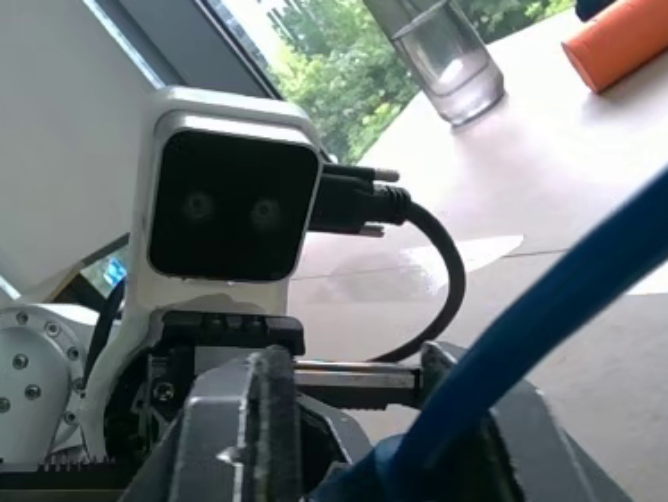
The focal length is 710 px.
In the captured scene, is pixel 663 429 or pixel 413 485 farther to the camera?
pixel 663 429

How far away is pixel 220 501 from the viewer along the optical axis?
6.2 centimetres

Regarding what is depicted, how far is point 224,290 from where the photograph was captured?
190 millimetres

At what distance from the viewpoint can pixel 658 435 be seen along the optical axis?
0.270m

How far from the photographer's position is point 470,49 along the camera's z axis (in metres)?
0.682

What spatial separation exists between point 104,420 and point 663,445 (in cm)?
20.0

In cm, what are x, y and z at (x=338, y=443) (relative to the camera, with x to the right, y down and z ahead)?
(0.1, 4.5, 16.4)

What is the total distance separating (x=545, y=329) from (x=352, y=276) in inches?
20.47

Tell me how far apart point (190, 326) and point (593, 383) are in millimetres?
201

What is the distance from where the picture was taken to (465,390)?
0.231 feet

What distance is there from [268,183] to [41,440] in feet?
0.483

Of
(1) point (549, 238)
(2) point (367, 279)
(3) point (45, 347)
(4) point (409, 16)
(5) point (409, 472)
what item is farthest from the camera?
(4) point (409, 16)

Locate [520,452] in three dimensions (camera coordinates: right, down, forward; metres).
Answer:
(0.018, 0.020, 0.069)

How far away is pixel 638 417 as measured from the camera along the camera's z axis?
0.928 ft

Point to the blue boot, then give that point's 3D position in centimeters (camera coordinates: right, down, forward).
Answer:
(375, 493), at (0.5, 2.9, 8.3)

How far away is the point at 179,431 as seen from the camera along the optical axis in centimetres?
7.1

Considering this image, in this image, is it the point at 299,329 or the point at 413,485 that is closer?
the point at 413,485

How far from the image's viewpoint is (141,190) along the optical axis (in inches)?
7.03
